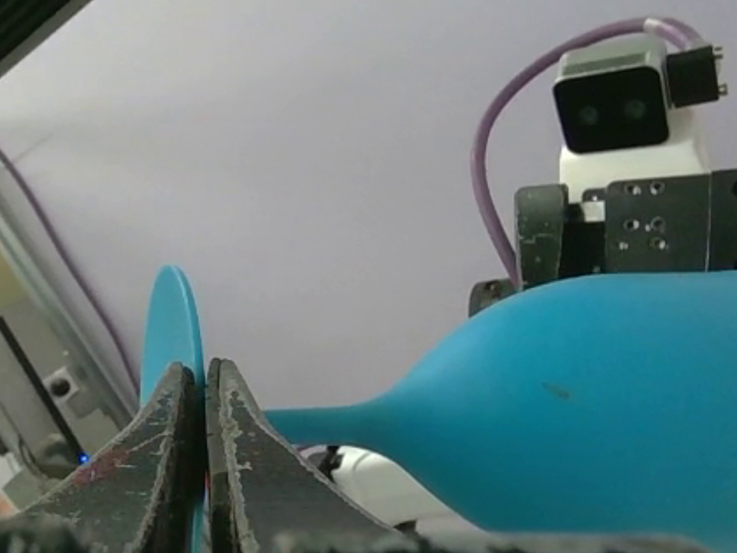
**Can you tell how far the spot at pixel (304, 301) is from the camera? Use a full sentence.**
From the lens, the spot at pixel (304, 301) is about 34.1 in away.

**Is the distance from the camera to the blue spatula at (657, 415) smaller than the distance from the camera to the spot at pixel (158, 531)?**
Nope

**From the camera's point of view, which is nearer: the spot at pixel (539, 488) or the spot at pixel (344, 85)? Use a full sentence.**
The nearer to the camera, of the spot at pixel (539, 488) and the spot at pixel (344, 85), is the spot at pixel (539, 488).

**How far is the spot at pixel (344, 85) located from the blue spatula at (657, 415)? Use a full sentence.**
Going straight from the spot at pixel (344, 85) to the blue spatula at (657, 415) covers 26.9 in.

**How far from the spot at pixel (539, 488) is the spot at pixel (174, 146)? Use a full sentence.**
The direct distance between the spot at pixel (174, 146) and the spot at pixel (539, 488) works out to 29.3 in.

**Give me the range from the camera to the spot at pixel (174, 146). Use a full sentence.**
The z-distance from the camera to the spot at pixel (174, 146) is 33.1 in.

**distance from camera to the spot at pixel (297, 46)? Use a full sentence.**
The spot at pixel (297, 46) lies at roughly 31.6 in from the camera.

